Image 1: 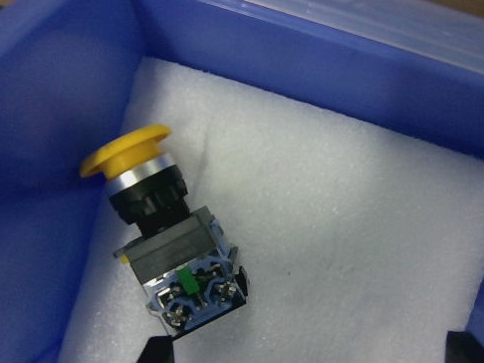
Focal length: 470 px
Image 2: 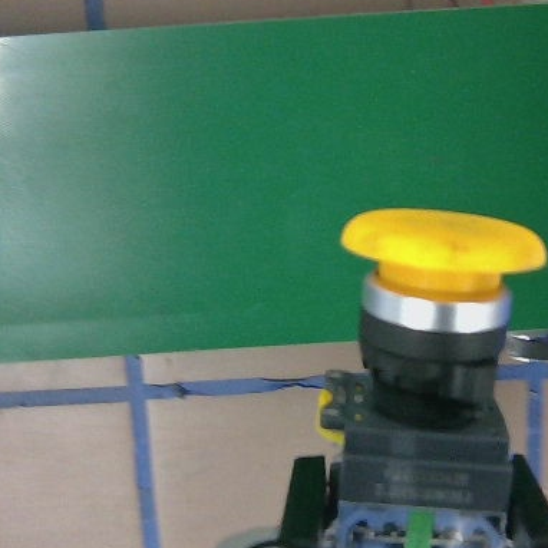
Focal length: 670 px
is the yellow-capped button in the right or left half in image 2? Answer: Right.
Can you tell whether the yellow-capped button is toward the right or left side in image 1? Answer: Left.
